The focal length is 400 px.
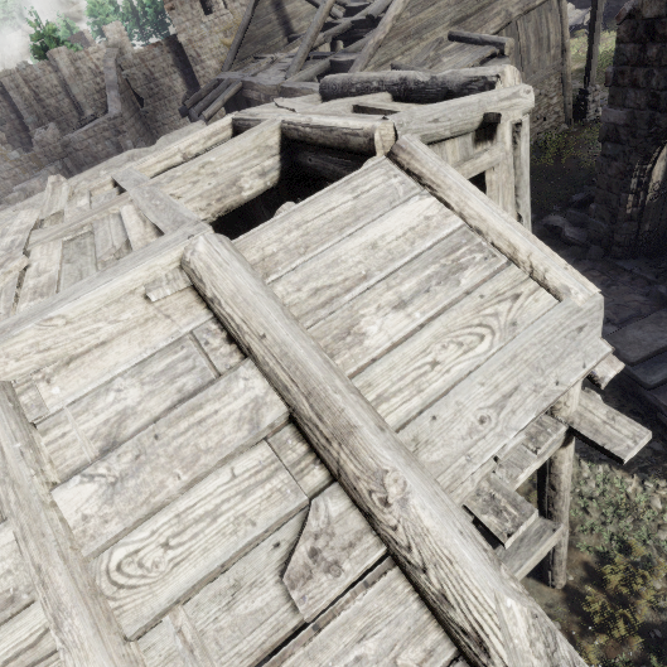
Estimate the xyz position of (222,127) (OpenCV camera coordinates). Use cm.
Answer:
(-212, -392, 753)

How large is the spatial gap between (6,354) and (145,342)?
3.43 feet

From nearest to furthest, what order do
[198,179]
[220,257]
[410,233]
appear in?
1. [220,257]
2. [410,233]
3. [198,179]

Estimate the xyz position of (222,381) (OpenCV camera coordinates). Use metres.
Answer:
(-0.89, 0.38, 3.19)

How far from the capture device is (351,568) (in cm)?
272

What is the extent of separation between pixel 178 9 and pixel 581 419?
34298 mm

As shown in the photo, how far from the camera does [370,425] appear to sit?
113 inches

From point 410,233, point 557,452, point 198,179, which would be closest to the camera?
point 410,233

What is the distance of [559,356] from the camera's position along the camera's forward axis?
345cm

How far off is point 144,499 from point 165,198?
3.52m

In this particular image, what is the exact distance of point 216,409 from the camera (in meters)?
3.10

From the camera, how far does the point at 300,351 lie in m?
3.07

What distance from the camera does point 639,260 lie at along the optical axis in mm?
11205

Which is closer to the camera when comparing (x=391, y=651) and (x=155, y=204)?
(x=391, y=651)

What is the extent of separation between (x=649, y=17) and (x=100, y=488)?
1194 centimetres

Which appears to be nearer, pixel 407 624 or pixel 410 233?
pixel 407 624

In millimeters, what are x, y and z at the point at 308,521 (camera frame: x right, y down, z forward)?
(-183, 1313, 2843)

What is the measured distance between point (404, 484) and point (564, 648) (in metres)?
1.24

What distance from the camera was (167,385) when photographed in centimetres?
328

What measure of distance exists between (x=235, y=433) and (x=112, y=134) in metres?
31.1

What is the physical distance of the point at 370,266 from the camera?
381 cm

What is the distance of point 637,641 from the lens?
731cm

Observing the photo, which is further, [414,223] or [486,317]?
[414,223]
